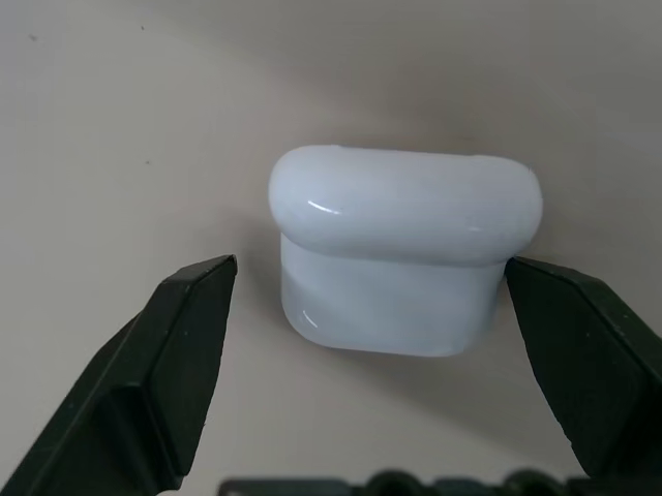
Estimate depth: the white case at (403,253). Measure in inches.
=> 3.2 in
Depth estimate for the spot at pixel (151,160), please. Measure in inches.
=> 3.8 in
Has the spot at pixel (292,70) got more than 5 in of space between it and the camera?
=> No
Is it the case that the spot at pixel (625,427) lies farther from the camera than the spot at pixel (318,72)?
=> No
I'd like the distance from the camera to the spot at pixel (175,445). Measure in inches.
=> 2.6 in
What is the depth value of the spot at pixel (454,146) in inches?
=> 3.4 in
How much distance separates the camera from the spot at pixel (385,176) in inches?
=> 3.0 in
